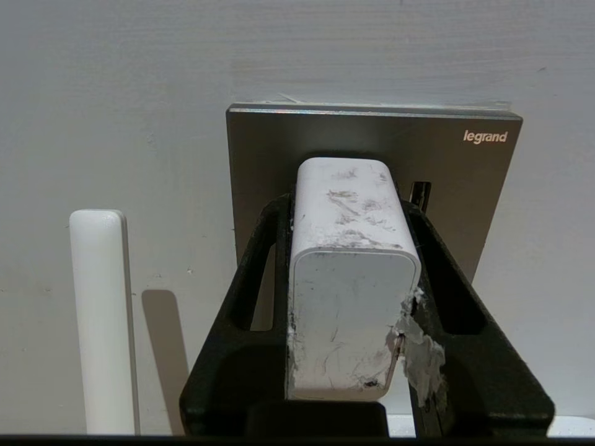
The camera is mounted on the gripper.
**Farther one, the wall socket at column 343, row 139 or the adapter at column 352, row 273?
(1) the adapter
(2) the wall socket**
2

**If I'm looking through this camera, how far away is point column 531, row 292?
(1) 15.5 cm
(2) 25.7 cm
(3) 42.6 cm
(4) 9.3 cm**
1

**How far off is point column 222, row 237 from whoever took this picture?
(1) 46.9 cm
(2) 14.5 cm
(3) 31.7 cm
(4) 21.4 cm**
2

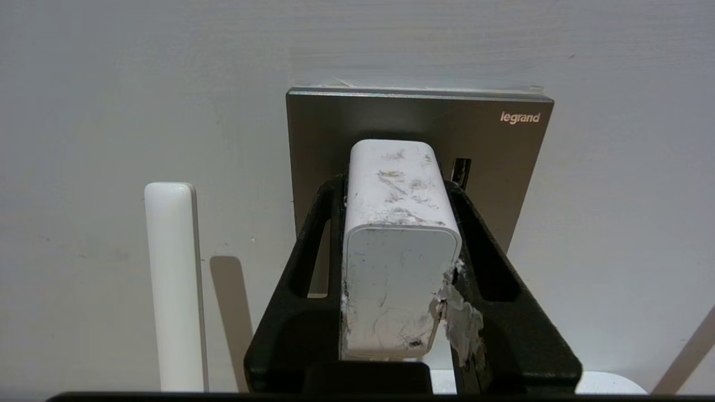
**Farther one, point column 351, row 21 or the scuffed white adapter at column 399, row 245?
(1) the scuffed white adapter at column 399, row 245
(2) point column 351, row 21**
2

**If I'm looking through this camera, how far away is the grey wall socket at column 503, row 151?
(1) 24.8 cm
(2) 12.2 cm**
2

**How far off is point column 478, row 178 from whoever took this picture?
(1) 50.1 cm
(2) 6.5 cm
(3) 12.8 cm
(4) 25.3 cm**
3

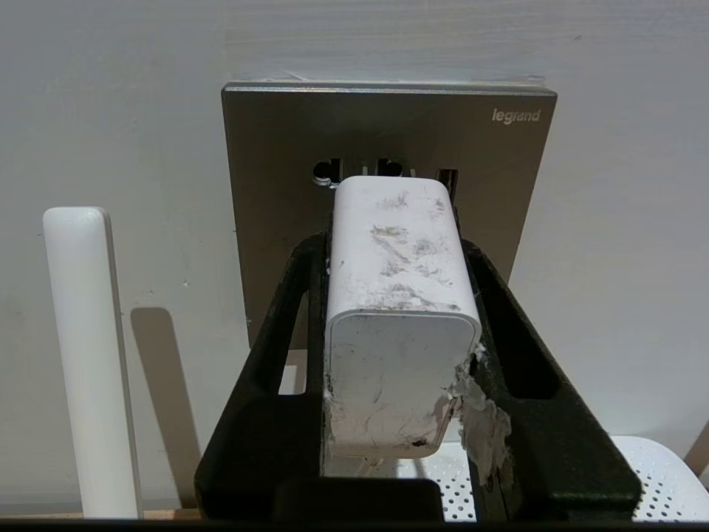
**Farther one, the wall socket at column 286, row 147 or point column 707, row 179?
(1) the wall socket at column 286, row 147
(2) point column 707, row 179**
2

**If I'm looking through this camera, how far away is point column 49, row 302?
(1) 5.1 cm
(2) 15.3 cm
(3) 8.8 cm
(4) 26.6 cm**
2

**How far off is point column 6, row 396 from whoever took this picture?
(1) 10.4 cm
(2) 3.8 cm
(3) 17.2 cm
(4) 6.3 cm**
3

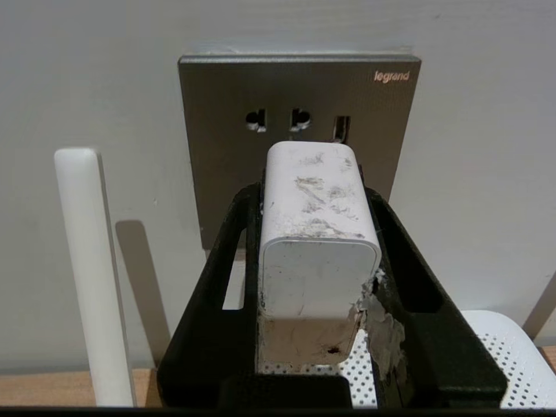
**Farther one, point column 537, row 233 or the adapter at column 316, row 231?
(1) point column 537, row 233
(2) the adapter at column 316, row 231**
1

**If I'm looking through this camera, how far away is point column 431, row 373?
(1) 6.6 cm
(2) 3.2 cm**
1

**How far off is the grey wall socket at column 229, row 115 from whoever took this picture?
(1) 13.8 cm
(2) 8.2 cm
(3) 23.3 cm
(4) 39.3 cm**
1

